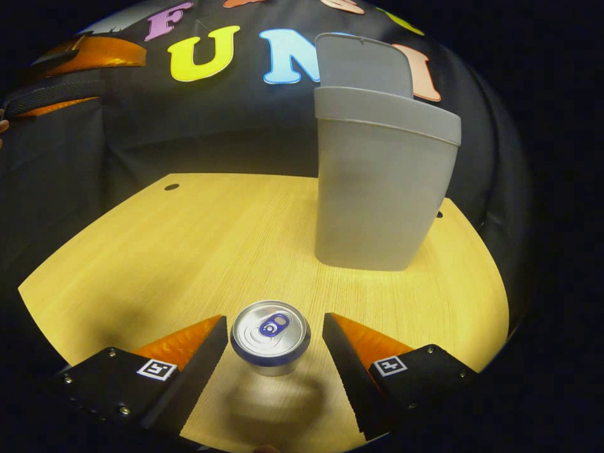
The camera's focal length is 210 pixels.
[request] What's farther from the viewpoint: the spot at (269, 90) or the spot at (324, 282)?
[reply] spot at (269, 90)
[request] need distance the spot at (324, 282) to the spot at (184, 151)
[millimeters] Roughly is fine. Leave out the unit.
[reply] 670
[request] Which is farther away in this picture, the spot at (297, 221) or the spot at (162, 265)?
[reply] spot at (297, 221)
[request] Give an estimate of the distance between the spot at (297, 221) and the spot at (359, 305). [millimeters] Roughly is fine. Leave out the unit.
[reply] 232
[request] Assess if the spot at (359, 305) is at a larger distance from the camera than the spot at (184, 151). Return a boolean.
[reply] False
